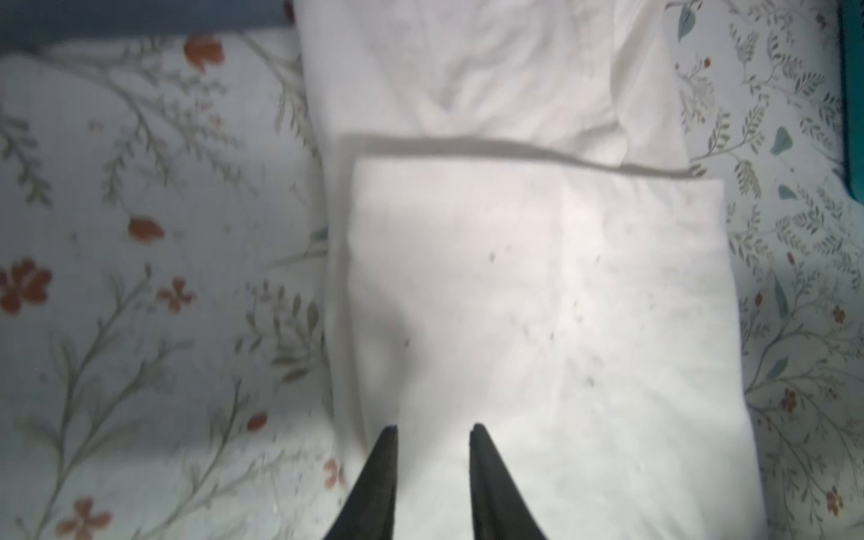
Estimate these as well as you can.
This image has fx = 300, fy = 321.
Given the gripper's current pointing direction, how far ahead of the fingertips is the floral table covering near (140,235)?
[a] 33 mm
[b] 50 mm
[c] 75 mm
[b] 50 mm
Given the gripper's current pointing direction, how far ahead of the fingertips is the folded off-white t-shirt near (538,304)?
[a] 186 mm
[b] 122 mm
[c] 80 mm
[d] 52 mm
[d] 52 mm
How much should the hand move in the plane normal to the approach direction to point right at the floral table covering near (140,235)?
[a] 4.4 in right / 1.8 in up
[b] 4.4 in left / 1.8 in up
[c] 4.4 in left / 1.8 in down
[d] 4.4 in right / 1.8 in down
[b] 4.4 in left / 1.8 in up
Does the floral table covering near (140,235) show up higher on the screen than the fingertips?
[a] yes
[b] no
[a] yes
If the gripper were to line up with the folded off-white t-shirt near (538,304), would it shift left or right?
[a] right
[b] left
[a] right
